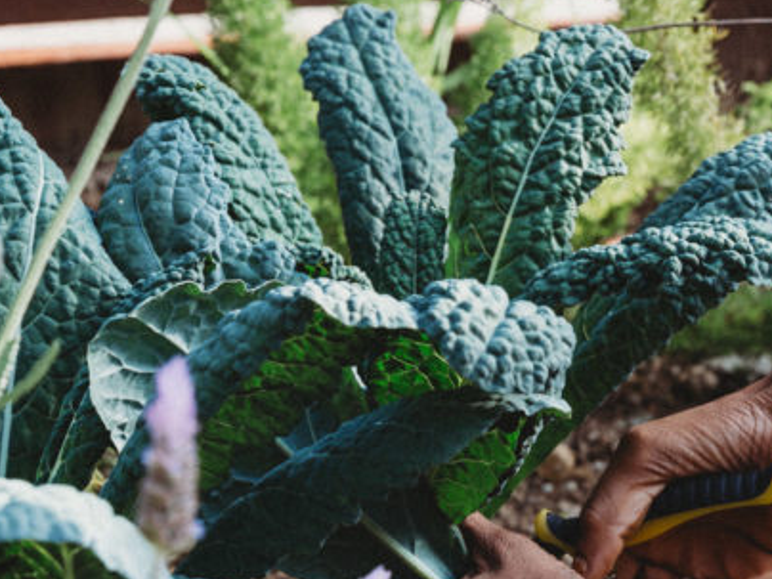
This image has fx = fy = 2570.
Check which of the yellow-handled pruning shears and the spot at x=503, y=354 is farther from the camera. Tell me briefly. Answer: Looks like the yellow-handled pruning shears.
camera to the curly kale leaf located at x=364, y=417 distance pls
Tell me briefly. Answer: It's roughly 1.18 m from the lens.
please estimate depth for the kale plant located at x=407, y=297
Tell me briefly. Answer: About 1.35 m from the camera.
